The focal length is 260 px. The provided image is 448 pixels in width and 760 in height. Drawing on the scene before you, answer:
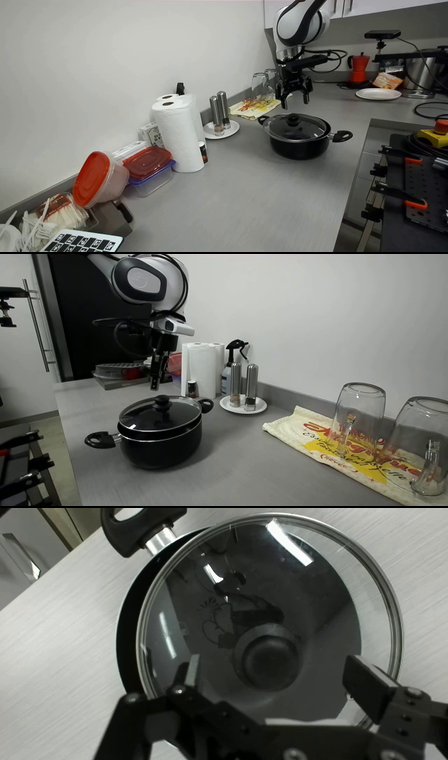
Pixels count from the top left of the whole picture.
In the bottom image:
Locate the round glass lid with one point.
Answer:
[301,609]

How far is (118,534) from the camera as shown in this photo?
0.807 feet

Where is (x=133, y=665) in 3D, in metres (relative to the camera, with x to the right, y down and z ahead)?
(-0.096, 0.033, 0.270)

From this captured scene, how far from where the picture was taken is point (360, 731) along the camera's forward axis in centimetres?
9.4

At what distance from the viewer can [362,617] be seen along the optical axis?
354mm

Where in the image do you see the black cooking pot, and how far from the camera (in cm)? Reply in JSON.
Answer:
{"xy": [127, 641], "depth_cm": 26.6}

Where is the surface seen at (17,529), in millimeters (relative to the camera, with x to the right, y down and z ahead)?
(-689, -350, 855)

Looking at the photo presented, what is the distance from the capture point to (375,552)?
1.113ft

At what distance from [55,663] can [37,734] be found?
0.409 ft

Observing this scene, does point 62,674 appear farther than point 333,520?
Yes

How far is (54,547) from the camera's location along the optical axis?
0.971 m

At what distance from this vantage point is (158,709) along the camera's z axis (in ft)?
0.359

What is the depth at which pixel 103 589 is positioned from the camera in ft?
1.196

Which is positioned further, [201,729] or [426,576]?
[426,576]

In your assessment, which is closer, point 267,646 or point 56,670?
point 267,646

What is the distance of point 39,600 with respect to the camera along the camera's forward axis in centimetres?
37.2

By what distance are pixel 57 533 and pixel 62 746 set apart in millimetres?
945

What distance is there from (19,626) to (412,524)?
0.563 meters

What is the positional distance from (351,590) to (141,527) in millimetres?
273
